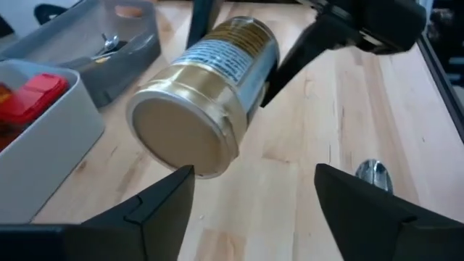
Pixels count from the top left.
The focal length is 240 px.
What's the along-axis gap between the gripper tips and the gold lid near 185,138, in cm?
About 1.0 cm, forward only.
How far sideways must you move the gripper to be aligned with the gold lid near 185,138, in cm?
Close to 3.3 cm to the left.
